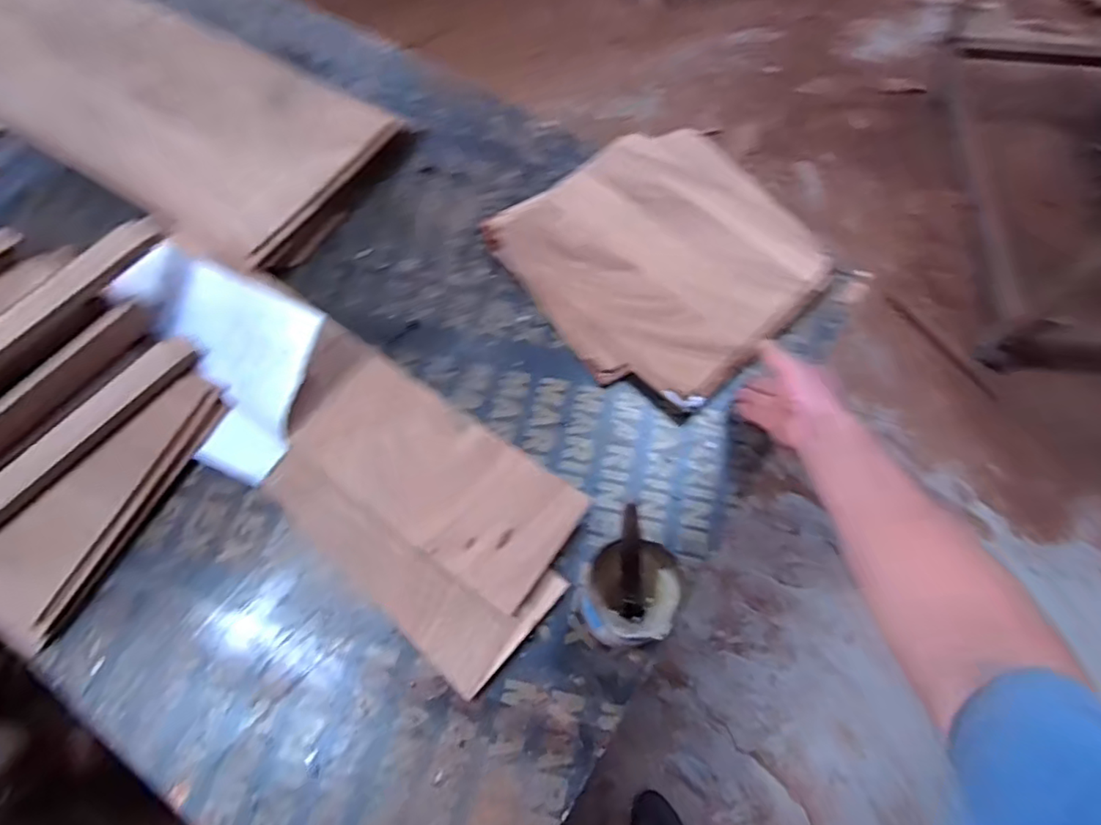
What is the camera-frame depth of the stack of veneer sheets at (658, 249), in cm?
74.7
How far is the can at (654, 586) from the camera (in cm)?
54.2
